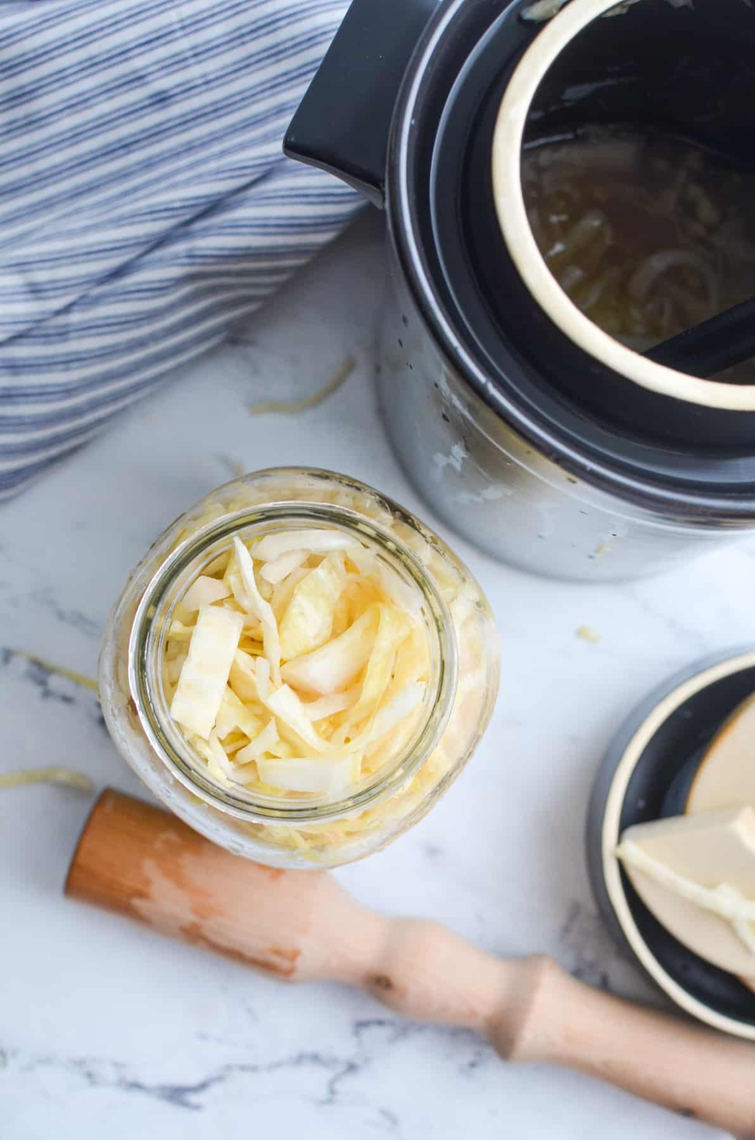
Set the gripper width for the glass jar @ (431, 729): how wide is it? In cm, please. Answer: around 10.0 cm
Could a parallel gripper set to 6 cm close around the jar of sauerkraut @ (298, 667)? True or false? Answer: false
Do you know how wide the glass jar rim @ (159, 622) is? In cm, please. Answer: around 8.0 cm
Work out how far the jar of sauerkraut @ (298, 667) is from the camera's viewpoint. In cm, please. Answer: around 38.7 cm
